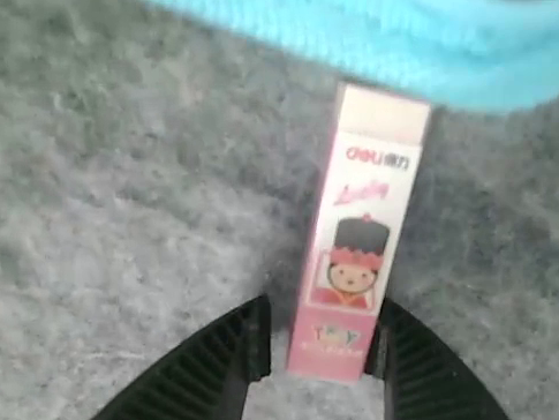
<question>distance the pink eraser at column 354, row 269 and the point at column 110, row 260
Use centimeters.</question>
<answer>Approximately 5.5 centimeters.</answer>
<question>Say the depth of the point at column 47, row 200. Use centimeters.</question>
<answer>Approximately 11.4 centimeters.</answer>
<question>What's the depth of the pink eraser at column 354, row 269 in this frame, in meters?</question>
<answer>Approximately 0.102 meters.</answer>
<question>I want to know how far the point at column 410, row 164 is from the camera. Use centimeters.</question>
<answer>Approximately 9.5 centimeters.</answer>
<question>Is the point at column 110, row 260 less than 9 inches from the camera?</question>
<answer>Yes.</answer>
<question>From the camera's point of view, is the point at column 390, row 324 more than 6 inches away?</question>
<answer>No.</answer>
